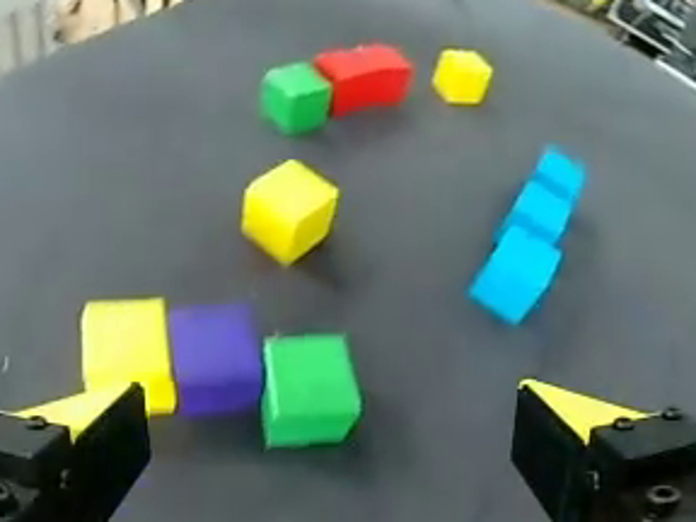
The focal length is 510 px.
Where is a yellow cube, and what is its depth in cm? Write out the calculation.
Pixel: (288, 204)
Edge pixels: (259, 246), (317, 174)
Size in pixels = sqrt((317 - 259)^2 + (246 - 174)^2) = 92 px
Actual size: about 4.3 cm
Distance = focal length * actual size / size in pixels = 510 * 4.3 / 92 = 23.8 cm
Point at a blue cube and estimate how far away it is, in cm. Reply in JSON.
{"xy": [518, 274], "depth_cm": 22.8}
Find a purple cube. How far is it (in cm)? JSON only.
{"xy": [218, 358], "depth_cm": 16.2}
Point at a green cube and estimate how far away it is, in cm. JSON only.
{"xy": [310, 373], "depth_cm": 16.7}
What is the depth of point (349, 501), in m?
0.16
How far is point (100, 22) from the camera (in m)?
1.92
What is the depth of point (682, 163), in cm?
42.0
